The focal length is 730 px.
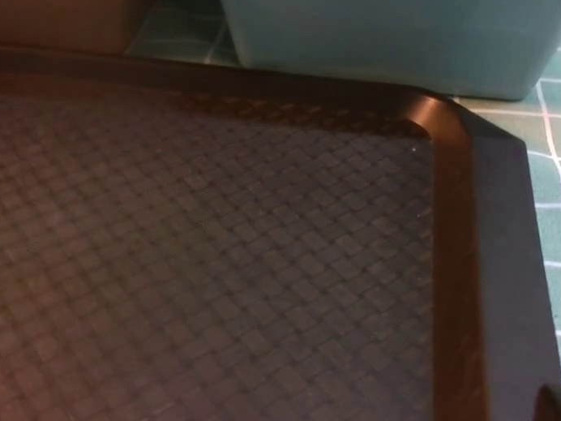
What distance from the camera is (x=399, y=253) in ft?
1.006

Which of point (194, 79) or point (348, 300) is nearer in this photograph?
point (348, 300)

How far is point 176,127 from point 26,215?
3.43 inches

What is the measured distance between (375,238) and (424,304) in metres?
0.042

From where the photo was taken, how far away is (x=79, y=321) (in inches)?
10.94

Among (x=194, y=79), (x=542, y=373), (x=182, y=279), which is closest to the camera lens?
(x=542, y=373)

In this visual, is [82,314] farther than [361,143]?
No

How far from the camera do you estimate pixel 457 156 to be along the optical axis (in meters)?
0.337

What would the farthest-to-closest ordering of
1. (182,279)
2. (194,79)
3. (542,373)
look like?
(194,79)
(182,279)
(542,373)

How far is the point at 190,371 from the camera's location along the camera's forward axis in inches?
10.26

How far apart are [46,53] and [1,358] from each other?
19.5cm

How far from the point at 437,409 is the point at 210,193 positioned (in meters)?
0.144

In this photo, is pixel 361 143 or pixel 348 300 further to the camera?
pixel 361 143

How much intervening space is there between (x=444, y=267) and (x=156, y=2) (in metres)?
0.276

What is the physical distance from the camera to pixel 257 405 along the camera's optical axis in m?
0.249

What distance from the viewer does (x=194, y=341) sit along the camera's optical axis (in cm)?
27.0

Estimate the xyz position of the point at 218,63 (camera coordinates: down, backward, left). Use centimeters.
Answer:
(-8.1, -41.8, 3.4)

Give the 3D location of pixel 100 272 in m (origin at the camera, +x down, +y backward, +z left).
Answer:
(0.025, -0.297, 0.071)

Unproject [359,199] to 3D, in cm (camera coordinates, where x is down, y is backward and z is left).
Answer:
(-0.5, -33.3, -3.6)

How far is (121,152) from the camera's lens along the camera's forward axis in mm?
357

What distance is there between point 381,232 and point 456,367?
8.3 centimetres

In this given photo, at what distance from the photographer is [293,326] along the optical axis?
27.6cm

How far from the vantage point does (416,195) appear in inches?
13.20
